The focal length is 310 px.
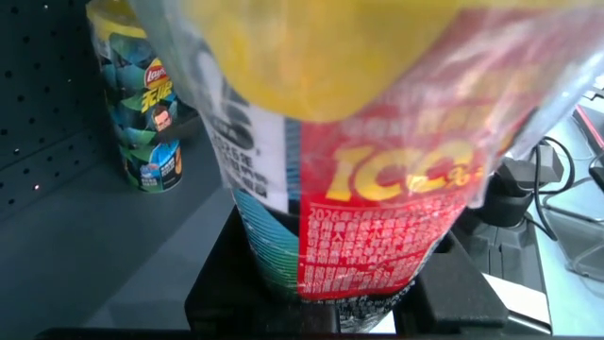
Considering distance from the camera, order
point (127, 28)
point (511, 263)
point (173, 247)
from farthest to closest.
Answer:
point (511, 263) → point (173, 247) → point (127, 28)

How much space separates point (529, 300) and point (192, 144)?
0.53 m

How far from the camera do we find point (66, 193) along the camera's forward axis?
1.133 feet

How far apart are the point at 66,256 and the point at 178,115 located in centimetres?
18.1

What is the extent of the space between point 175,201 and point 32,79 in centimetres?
17.8

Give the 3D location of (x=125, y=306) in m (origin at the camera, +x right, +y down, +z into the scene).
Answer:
(-0.158, 0.120, 0.275)

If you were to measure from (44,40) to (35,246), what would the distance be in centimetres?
19.2

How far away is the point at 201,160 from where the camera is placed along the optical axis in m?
0.44

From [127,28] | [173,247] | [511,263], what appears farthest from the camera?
[511,263]

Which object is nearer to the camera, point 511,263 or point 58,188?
point 58,188

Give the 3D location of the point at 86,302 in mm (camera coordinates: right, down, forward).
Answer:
(-188, 114, 270)

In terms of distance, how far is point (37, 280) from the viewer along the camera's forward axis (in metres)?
0.27

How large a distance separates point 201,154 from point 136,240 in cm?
16.2

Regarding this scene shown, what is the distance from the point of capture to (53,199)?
0.34m

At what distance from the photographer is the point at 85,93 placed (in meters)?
0.34

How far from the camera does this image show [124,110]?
296mm

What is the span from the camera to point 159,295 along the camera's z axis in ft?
0.95

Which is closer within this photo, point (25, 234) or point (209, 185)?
point (25, 234)

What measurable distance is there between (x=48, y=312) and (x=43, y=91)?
0.667 ft

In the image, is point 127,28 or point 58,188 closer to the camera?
point 127,28

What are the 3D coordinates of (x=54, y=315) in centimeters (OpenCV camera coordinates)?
(-20.6, 12.0, 25.7)

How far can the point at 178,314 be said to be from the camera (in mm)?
282

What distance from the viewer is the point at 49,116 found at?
0.31 metres
